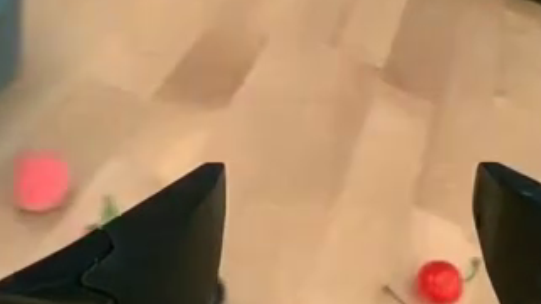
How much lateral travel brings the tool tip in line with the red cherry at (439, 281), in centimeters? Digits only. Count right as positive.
7.4
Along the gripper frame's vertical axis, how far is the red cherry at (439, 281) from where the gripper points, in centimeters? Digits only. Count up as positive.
-14.9
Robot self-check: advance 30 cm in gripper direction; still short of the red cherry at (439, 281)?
nope
